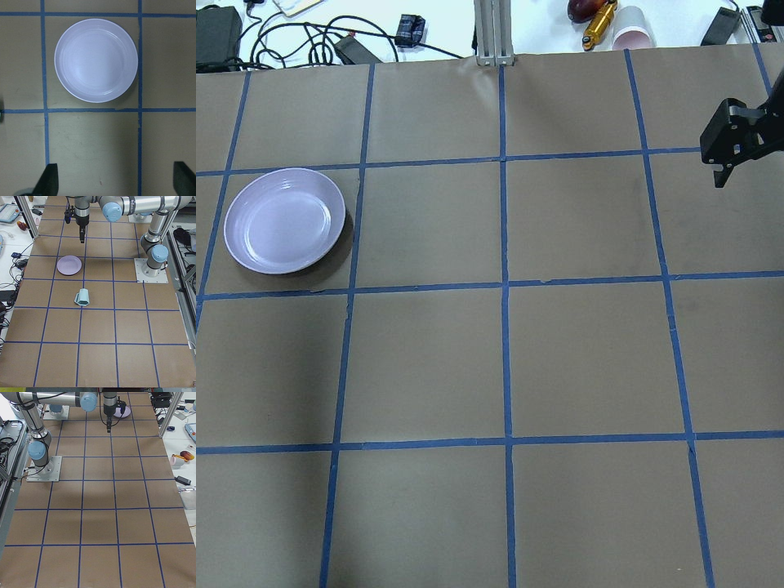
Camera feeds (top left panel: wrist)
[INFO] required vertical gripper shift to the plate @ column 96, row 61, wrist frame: 12 cm up
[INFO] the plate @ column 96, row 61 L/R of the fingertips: Left
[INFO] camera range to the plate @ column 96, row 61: 48 cm
